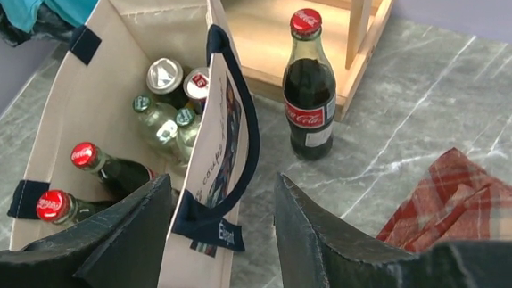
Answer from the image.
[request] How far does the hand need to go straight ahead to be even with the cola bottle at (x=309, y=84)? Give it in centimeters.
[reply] 20.6 cm or so.
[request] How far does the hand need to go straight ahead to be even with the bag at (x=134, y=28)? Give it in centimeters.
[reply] 32.6 cm or so.
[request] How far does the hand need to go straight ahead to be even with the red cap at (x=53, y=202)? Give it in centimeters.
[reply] 6.1 cm or so.
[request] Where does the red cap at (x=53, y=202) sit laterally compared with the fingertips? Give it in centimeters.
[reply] About 14.5 cm to the left.
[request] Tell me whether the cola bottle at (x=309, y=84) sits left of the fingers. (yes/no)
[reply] no
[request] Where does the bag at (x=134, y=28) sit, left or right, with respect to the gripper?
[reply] I'm going with left.
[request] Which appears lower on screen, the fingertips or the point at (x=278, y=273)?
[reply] In the photo, the point at (x=278, y=273) appears lower than the fingertips.
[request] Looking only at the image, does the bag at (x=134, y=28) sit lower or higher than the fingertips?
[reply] In the image, the bag at (x=134, y=28) appears higher than the fingertips.
